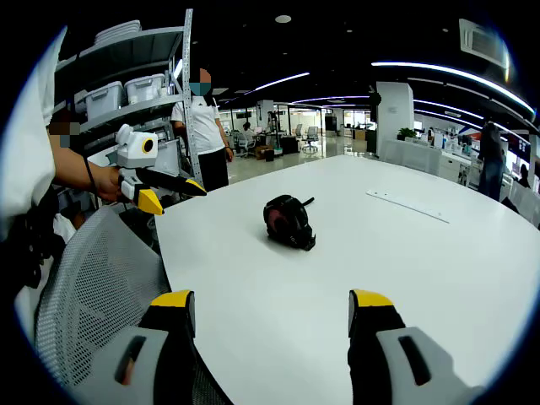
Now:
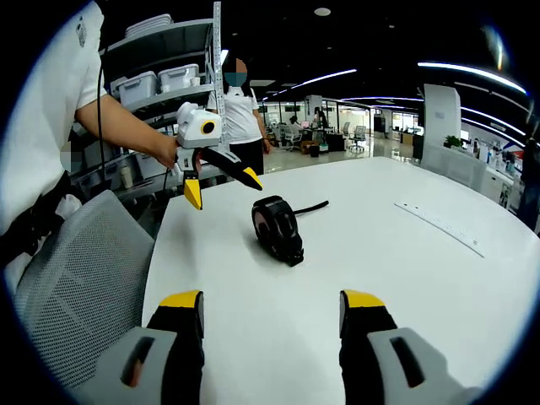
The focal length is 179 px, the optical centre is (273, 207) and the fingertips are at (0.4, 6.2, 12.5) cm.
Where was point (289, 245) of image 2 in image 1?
[305, 232]
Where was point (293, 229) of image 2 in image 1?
[305, 221]
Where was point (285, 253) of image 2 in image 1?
[302, 241]
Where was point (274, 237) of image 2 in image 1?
[292, 228]
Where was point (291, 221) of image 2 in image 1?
[305, 213]
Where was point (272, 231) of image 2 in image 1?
[290, 224]
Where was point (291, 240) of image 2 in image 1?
[305, 230]
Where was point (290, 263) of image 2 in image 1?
[307, 249]
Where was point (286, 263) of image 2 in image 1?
[304, 250]
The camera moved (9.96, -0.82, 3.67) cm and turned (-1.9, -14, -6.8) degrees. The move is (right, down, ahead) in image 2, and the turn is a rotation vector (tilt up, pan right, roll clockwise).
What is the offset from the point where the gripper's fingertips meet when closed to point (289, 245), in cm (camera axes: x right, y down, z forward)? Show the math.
Same point in image 1: (305, 232)
Lens distortion: small
Without the rotation = (305, 232) rotated by (1.9, 14, 6.8) degrees = (350, 234)
Parallax in x = 350 − 289 = 61 px
Pixels from centre = 350 − 273 = 77 px
Depth = (focal length × move right − pixels from centre × move ahead) / parallax = (179 × 9.96 − 77 × 3.67) / 61 = (1782.84 − 282.59) / 61 = 1500.25 / 61 = 24.6 cm
Right of the camera ≈ 2.4 cm
Down from the camera ≈ 5.2 cm
From the fingertips = (right, down, depth) − fingertips = (2.4, 5.2, 24.6) − (0.4, 6.2, 12.5) = (2.0, -1.0, 12.1) cm
Would the fingertips close on that exact spot? no
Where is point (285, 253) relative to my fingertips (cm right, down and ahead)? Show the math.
Same point in image 1: (302, 241)
Lens distortion: small
Without the rotation = (302, 241) rotated by (1.9, 14, 6.8) degrees = (345, 243)
Parallax in x = 345 − 285 = 60 px
Pixels from centre = 345 − 273 = 72 px
Depth = (focal length × move right − pixels from centre × move ahead) / parallax = (179 × 9.96 − 72 × 3.67) / 60 = (1782.84 − 264.24) / 60 = 1518.6 / 60 = 25.3 cm
Right of the camera = (x − centre x) × depth / focal length = (285 − 273) × 25.3 / 179 = 1.7 cm
Down from the camera = (y − centre y) × depth / focal length = (253 − 207) × 25.3 / 179 = 6.5 cm
From the fingertips = (right, down, depth) − fingertips = (1.7, 6.5, 25.3) − (0.4, 6.2, 12.5) = (1.3, 0.3, 12.8) cm
Would the fingertips close on that exact spot? no
